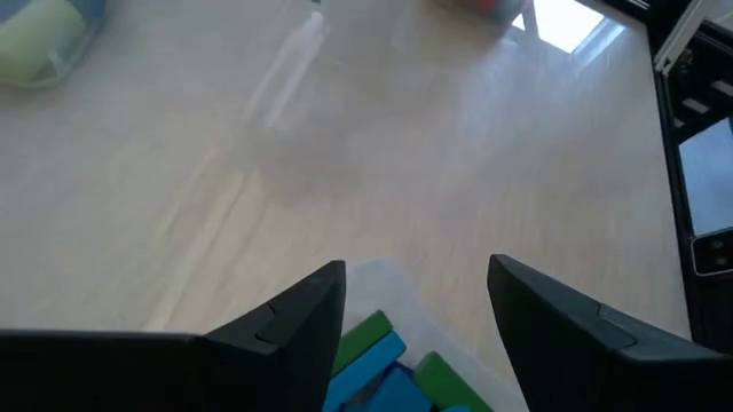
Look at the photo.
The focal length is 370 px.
Which of pixel (x=428, y=120) and pixel (x=314, y=250) is the camera farther from?
A. pixel (x=314, y=250) B. pixel (x=428, y=120)
B.
Can you see whether pixel (x=337, y=161) or pixel (x=622, y=48) is farther from the camera?
A. pixel (x=337, y=161) B. pixel (x=622, y=48)
B.
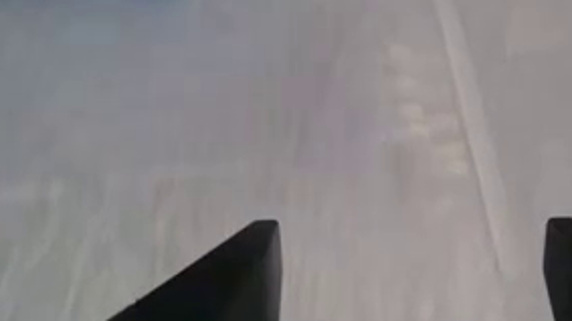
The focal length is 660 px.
Which of pixel (x=368, y=273) and pixel (x=19, y=176) is the camera farther from?
A. pixel (x=19, y=176) B. pixel (x=368, y=273)
A.
Can you see whether pixel (x=118, y=67) or pixel (x=354, y=154) is farther from the camera?
A. pixel (x=354, y=154) B. pixel (x=118, y=67)
B.
